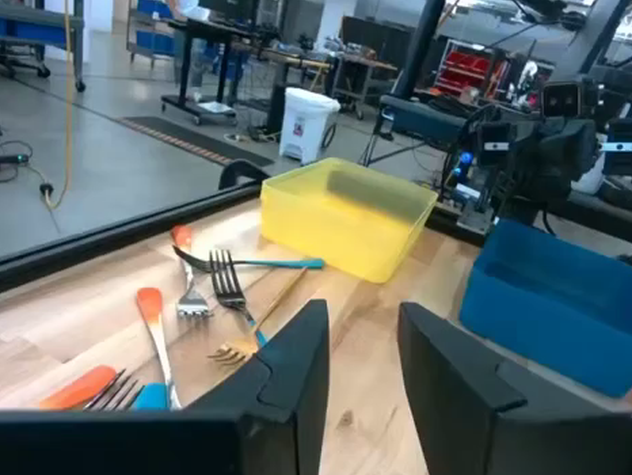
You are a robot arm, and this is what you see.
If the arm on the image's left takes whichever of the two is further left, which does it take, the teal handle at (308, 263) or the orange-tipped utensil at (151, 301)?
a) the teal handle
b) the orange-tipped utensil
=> b
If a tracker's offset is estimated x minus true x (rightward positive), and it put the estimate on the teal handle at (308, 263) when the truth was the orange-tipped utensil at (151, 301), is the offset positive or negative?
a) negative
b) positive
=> b
